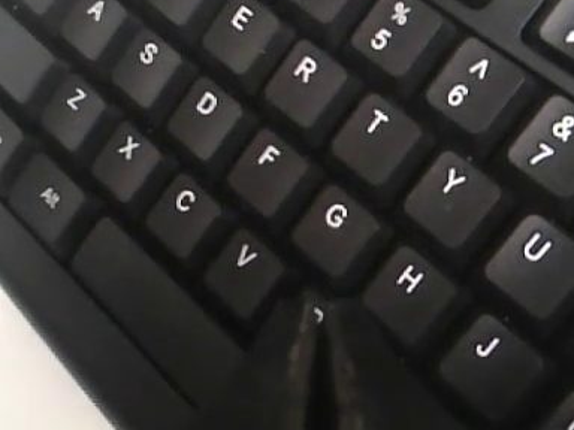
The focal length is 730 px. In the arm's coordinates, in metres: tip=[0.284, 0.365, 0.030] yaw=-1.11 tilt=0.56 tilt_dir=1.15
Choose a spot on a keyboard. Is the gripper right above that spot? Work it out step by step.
Keyboard: at (207, 88)
Spot straight below the gripper: (358, 369)
Offset right in the image ≈ -0.035 m
Offset up in the image ≈ 0.057 m
Image right, in the arm's axes = (cos(yaw), sin(yaw)) = (cos(-1.11), sin(-1.11)) = (0.445, -0.896)
Image up, in the arm's axes = (-sin(yaw), cos(yaw)) = (0.896, 0.445)
Move = offset right × image right + offset up × image up = -0.035 × (0.445, -0.896) + 0.057 × (0.896, 0.445) = (0.035, 0.057) m
Goal = tip + move = (0.284, 0.365) + (0.035, 0.057) = (0.319, 0.422) m
Length of the move = √(0.035² + 0.057²) = 0.067 m
Lined up (within 0.02 m)? 0.067 ≥ 0.02, so no
